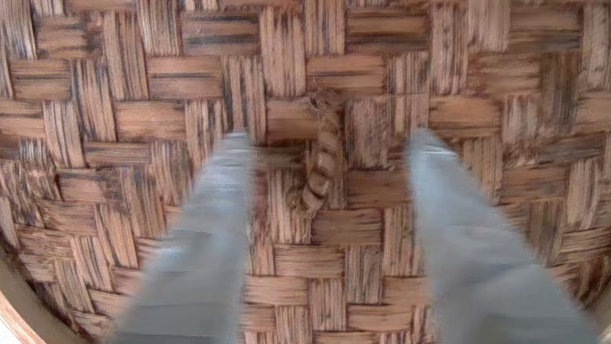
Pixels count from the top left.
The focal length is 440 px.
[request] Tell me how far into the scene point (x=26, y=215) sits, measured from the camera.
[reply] The depth of point (x=26, y=215) is 17.1 cm.
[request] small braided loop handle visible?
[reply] Yes
